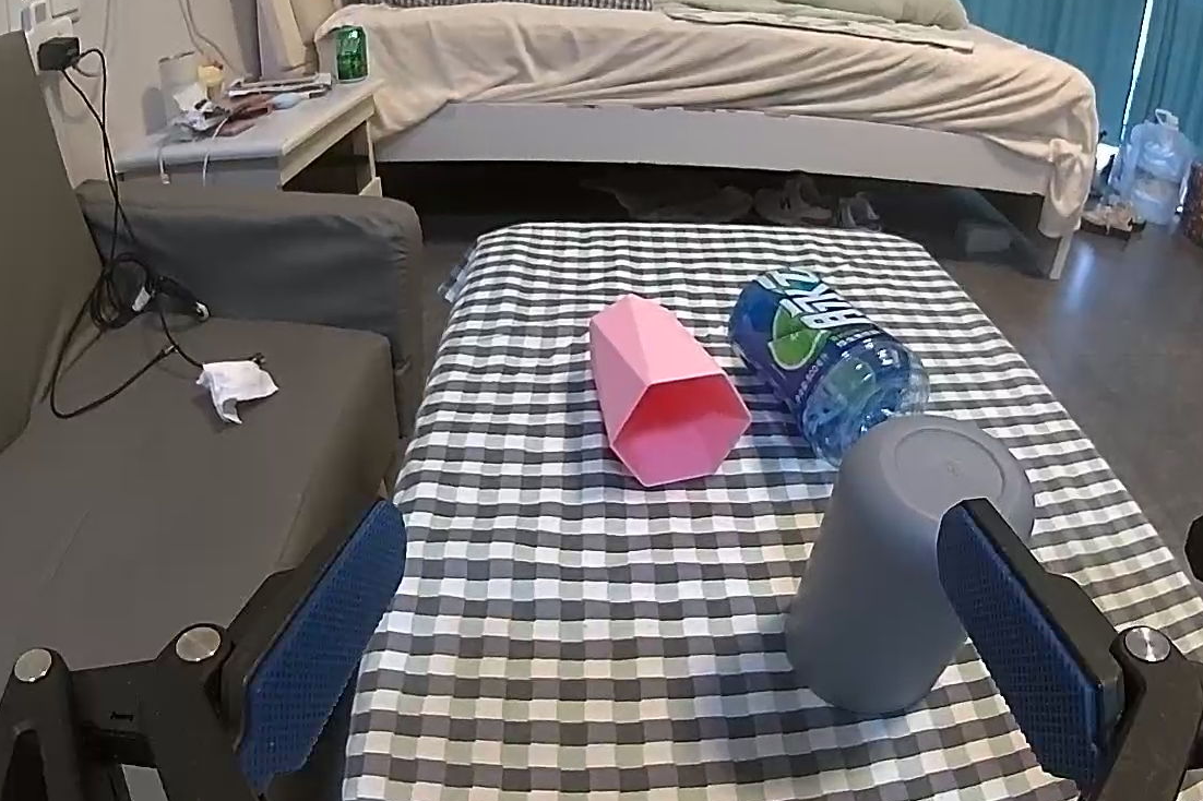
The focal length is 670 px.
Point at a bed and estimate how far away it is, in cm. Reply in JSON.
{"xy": [694, 57], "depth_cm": 142.7}
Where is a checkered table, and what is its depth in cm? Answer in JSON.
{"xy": [640, 658], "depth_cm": 23.9}
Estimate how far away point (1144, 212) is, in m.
2.306
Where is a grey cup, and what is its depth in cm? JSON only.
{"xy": [897, 566], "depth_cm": 18.2}
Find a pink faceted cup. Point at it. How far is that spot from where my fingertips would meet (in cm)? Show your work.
Where the fingertips would meet: pixel (668, 488), depth ≈ 13.1 cm
Pink faceted cup: pixel (667, 403), depth ≈ 30.3 cm
Ahead = object depth - fingertip depth = 30.3 - 13.1 = 17.2 cm
Right of the fingertips ≈ -0.1 cm
Down from the fingertips ≈ 0.6 cm
Straight-line distance = √(ahead² + right² + down²) = √(17.2² + (-0.1)² + 0.6²) = 17.2 cm
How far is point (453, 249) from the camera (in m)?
1.580
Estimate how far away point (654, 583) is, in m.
0.272
